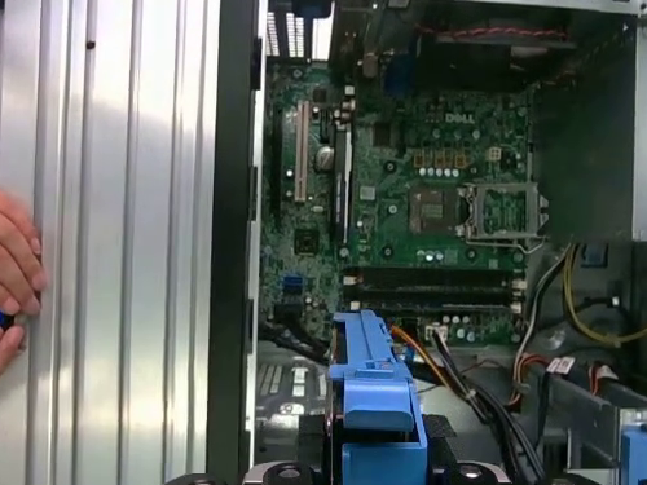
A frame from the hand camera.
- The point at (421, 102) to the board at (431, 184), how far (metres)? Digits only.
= 0.073
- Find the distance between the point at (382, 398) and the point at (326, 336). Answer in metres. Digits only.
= 0.321
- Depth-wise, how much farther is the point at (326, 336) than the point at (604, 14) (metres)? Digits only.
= 0.141
